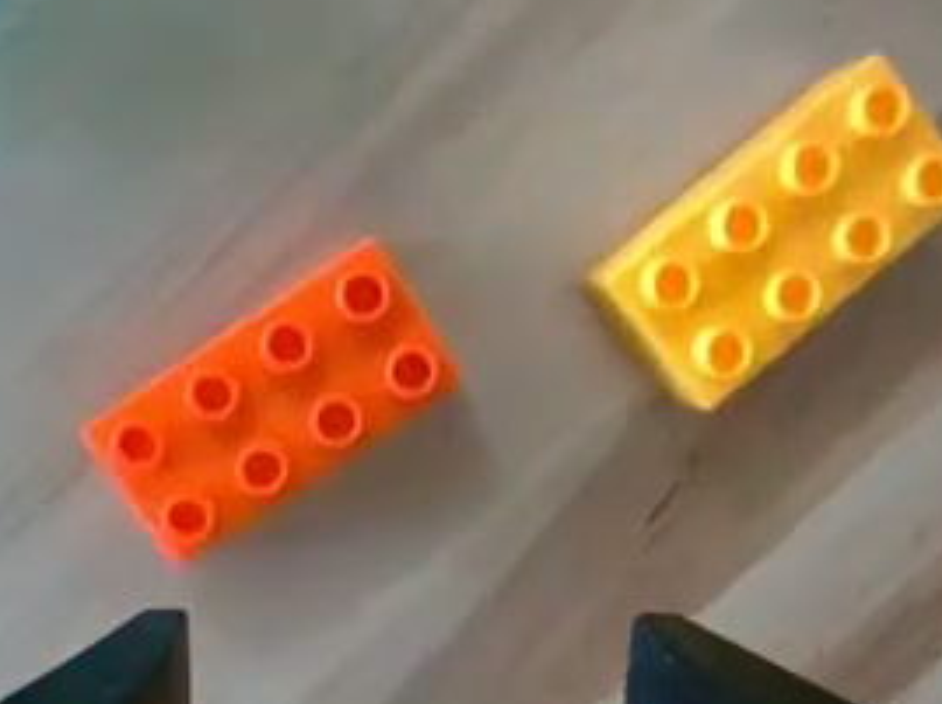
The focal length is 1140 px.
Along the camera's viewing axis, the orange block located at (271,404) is 21 centimetres out.
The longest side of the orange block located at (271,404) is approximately 6 centimetres.
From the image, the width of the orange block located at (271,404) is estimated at 3 centimetres.
